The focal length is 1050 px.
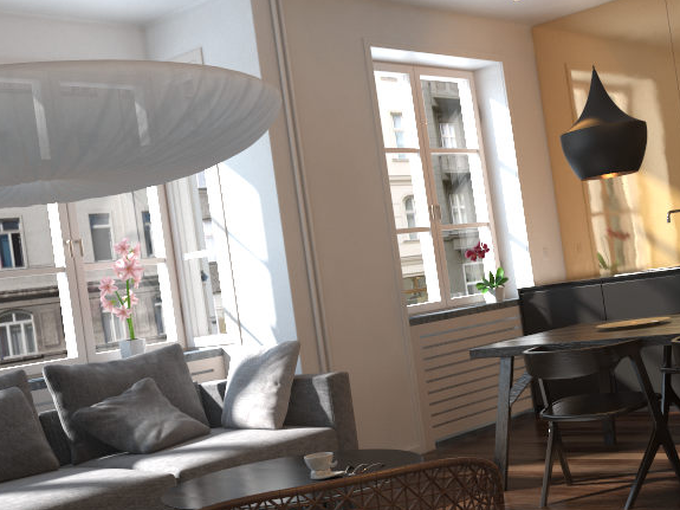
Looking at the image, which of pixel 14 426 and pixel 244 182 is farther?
pixel 244 182

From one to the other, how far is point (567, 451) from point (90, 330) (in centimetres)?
271

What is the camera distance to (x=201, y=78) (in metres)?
2.59

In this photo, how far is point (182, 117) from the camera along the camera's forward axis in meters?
2.64

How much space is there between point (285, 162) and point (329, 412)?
4.90 ft

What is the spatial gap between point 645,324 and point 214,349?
245cm

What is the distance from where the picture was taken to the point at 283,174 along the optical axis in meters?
5.73

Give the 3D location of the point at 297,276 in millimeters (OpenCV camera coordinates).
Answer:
(-232, 117, 5713)

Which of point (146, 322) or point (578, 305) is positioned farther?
point (146, 322)

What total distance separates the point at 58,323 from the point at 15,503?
50.5 meters

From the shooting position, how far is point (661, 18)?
711 cm

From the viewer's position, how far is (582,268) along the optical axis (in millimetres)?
7647

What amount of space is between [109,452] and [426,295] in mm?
47299

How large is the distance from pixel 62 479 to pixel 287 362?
1.27 metres

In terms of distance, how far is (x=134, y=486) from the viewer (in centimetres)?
412

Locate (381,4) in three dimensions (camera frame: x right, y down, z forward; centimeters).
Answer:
(26, -156, 654)

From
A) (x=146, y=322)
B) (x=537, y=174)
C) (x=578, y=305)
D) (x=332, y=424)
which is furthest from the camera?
(x=146, y=322)

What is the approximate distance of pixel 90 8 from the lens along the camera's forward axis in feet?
19.3

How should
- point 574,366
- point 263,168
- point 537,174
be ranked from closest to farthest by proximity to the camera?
point 574,366, point 263,168, point 537,174

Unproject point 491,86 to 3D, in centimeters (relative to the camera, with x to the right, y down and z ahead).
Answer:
(109, -120, 751)

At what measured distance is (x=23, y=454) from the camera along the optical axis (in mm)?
4461

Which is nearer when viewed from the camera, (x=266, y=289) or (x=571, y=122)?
(x=266, y=289)

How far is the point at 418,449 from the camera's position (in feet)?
20.5
